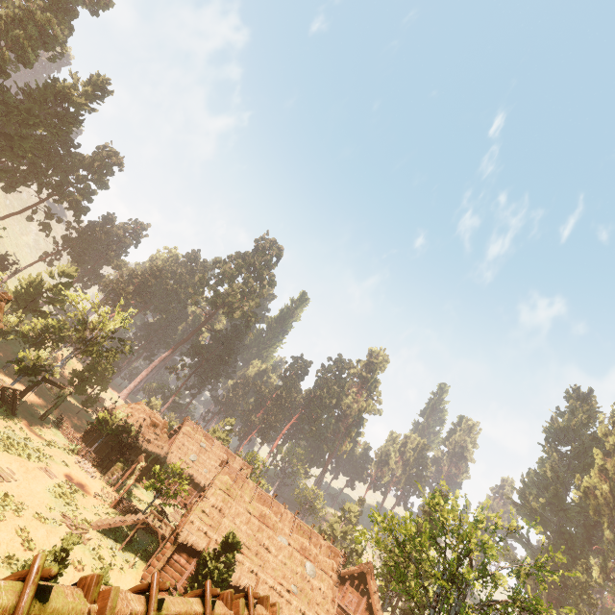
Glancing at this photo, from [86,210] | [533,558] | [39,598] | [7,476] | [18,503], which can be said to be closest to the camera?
[39,598]

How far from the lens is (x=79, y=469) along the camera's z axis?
27266 mm

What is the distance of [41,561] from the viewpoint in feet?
13.2

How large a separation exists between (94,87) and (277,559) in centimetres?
6512

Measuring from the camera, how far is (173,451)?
125ft

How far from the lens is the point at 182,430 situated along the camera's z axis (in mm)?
40688

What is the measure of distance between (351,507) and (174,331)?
186 feet

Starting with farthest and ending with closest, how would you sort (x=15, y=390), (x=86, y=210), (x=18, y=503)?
(x=86, y=210)
(x=15, y=390)
(x=18, y=503)

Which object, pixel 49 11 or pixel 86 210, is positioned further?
pixel 86 210

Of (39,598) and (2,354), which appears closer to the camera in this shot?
(39,598)

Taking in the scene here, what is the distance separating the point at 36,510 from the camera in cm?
1859

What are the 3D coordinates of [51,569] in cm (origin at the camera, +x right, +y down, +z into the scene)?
(-331, 339, 398)

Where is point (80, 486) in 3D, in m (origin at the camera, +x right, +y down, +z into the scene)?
(-18.27, 14.41, 24.72)

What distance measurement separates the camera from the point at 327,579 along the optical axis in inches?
902

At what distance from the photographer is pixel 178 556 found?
2005 centimetres

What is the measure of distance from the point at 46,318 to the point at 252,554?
3790 centimetres

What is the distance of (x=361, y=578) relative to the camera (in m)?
32.4

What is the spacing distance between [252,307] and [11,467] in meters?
56.8

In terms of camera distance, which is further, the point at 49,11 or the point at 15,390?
the point at 49,11

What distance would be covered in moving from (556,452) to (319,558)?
8553 cm

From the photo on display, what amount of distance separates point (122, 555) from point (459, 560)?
2231 centimetres

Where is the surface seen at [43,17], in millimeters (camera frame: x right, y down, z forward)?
(-33669, -36981, 39250)

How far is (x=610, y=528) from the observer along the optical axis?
61531 mm
